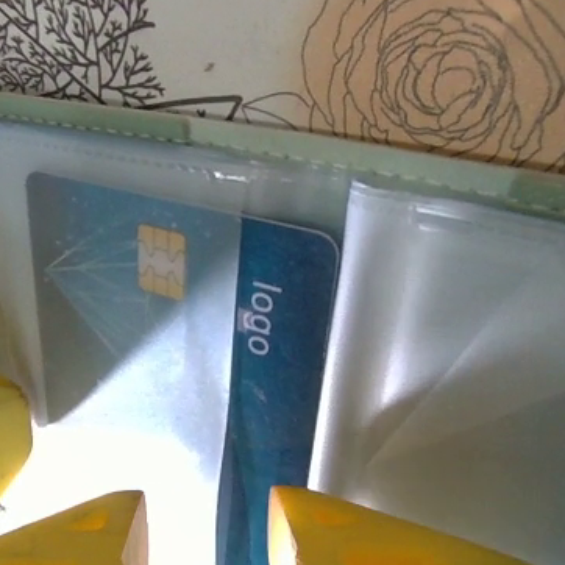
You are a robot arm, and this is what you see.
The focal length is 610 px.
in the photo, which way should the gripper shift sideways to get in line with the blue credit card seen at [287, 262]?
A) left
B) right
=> B
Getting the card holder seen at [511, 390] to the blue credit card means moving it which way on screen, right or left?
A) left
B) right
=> A
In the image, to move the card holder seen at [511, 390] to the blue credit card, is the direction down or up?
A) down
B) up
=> B
